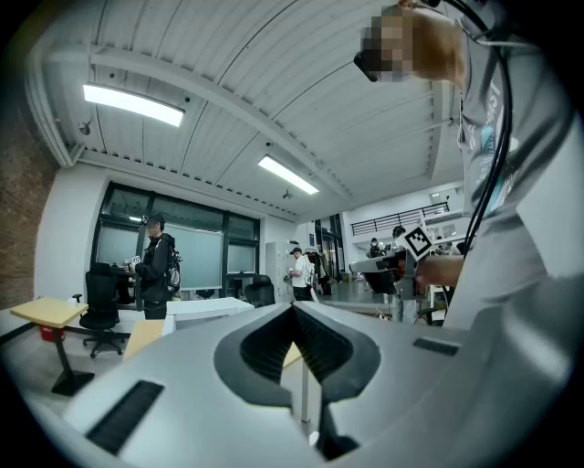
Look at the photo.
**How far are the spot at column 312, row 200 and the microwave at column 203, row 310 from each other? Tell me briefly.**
Close to 11.7 feet.

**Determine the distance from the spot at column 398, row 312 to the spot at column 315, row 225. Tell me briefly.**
About 14.7 feet.

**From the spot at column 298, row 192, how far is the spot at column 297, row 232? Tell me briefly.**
5.7 feet or so.

